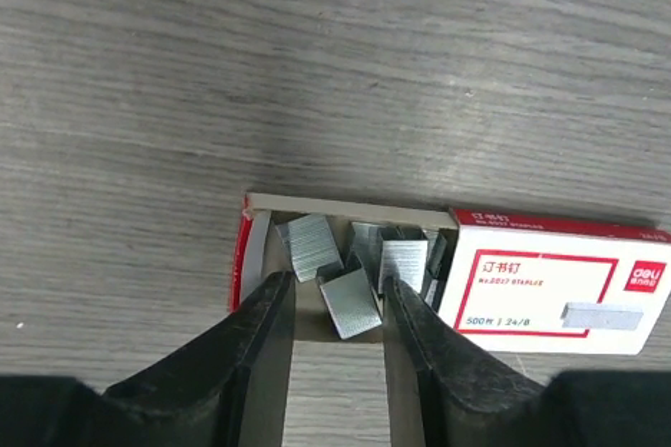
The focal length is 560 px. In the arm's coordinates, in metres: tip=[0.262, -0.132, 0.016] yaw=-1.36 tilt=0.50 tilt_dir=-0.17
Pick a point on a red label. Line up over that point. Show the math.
Red label: pixel (645, 277)
Going straight down, the gripper lands at: (335, 286)
Offset right in the image: about 0.087 m
Offset up in the image: about 0.000 m
Image right, in the arm's axes = (cos(yaw), sin(yaw)) = (cos(-1.36), sin(-1.36)) = (0.209, -0.978)
Image up, in the arm's axes = (-sin(yaw), cos(yaw)) = (0.978, 0.209)
Move = offset right * image right + offset up * image up = 0.087 * (0.209, -0.978) + 0.000 * (0.978, 0.209) = (0.018, -0.085) m
New position = tip + move = (0.262, -0.132) + (0.018, -0.085) = (0.280, -0.217) m
Length of the move = sqrt(0.018^2 + (-0.085)^2) = 0.087 m
Lined up to begin with (within 0.02 m)? 0.087 >= 0.02, so no
